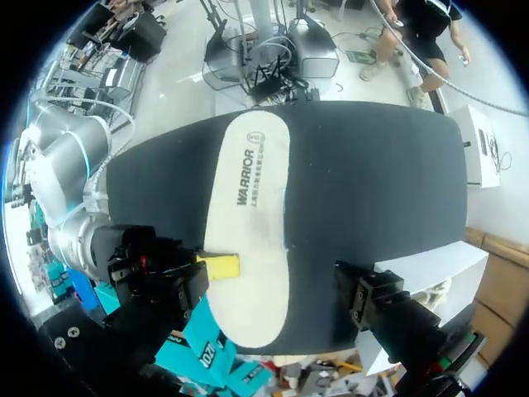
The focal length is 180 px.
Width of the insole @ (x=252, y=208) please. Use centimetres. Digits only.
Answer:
7.1
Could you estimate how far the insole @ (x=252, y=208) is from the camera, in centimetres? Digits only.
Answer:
15.4
